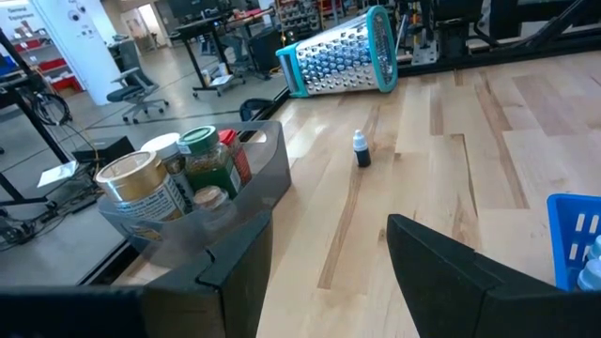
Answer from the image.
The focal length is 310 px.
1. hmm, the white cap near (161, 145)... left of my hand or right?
left
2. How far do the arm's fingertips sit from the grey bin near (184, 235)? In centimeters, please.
19.8 centimetres
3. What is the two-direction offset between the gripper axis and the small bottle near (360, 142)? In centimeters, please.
right 6.1 centimetres; down 4.2 centimetres
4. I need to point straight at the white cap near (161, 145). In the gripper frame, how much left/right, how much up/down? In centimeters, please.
left 16.5 centimetres; down 3.0 centimetres
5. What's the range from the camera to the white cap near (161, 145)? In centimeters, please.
33.0 centimetres
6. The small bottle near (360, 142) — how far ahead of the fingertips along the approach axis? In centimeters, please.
28.3 centimetres
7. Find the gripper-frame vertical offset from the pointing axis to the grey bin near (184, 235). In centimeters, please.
down 8.8 centimetres
